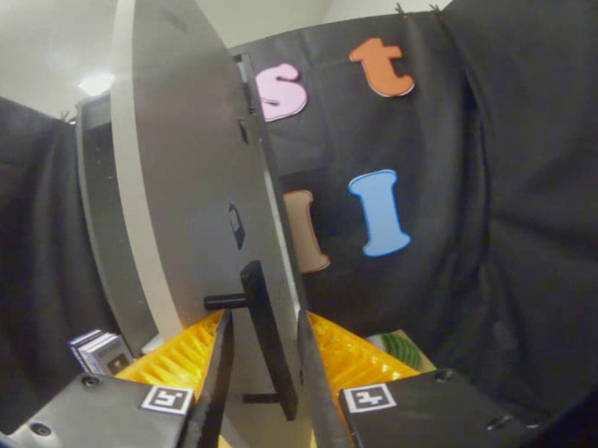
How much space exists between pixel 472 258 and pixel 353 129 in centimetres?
63.8

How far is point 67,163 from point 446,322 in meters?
1.71

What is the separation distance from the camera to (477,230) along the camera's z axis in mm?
833

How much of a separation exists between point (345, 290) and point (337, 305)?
0.07 metres

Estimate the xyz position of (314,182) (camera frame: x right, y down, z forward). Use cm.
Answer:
(5.2, -15.0, 91.9)

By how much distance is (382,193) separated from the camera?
0.89 m

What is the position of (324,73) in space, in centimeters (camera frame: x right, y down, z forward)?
(9.8, -57.8, 85.3)

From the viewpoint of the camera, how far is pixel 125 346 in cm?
73.4

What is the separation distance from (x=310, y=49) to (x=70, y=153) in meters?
1.14

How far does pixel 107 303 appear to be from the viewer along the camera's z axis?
101.0 centimetres

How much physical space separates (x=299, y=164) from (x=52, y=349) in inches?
47.71

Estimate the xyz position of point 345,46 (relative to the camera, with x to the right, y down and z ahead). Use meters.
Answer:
(0.181, -0.698, 0.822)

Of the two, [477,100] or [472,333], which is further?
[472,333]

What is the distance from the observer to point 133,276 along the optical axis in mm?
536

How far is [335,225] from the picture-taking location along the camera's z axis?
3.052ft

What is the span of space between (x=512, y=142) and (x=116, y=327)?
5.472 feet

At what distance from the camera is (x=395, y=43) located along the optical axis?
781 millimetres

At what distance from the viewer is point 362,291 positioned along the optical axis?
3.127 ft

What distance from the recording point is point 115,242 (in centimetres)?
50.3

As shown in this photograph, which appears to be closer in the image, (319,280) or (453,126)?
(453,126)
